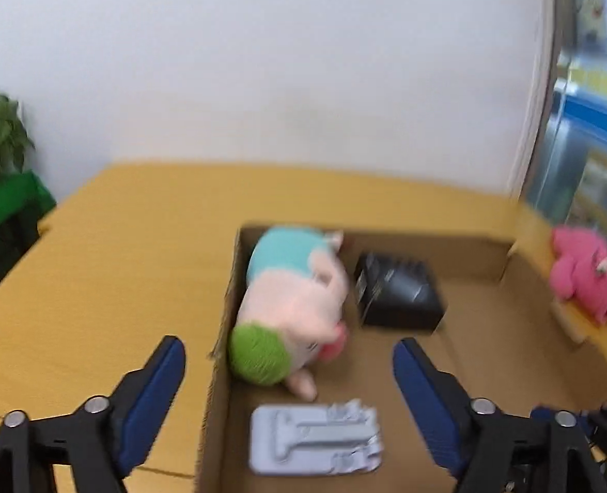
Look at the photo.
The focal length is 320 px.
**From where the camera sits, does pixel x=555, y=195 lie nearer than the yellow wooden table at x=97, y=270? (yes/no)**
no

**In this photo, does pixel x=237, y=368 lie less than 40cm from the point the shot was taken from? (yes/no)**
yes

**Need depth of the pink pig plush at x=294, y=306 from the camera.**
25.7cm.

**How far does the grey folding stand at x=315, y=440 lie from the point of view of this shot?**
I'd say 21.7cm.

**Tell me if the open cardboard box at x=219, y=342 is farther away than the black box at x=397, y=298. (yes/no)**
no

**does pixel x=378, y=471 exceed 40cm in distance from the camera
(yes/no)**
no

